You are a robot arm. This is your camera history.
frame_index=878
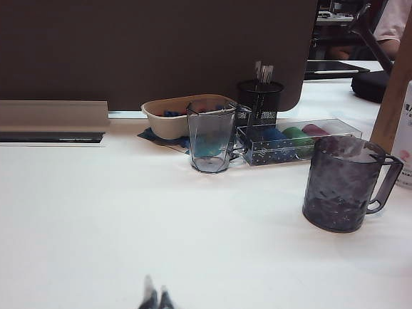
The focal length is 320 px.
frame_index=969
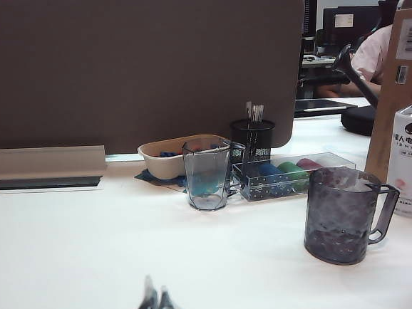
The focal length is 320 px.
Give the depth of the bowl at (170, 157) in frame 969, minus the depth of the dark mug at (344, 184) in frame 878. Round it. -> 21 centimeters
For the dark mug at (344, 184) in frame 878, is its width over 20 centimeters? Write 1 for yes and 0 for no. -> 0
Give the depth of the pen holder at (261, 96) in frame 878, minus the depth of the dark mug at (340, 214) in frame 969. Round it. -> 25 centimeters
